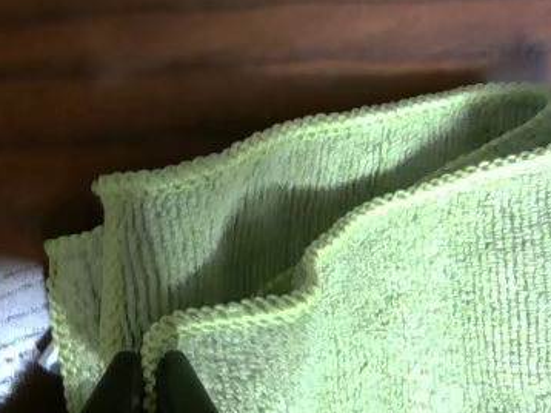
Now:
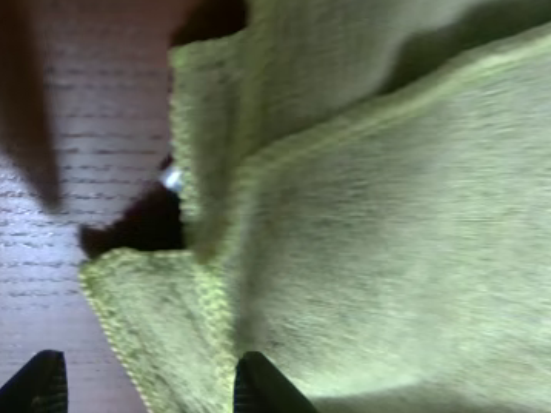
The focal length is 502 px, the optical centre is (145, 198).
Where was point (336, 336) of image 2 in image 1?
out of view
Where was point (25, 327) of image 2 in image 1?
out of view
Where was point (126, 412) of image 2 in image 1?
out of view
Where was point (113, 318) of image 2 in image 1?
out of view
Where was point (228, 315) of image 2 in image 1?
out of view
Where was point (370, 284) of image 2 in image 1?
out of view
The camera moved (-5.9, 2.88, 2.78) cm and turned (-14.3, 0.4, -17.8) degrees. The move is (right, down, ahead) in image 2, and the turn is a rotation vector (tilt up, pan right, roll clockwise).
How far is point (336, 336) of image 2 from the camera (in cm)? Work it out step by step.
Match in image 1: out of view, so can't triangulate
Depth ~ 12.7 cm
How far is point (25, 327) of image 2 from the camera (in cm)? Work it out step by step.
Match in image 1: out of view, so can't triangulate
Depth ~ 12.5 cm
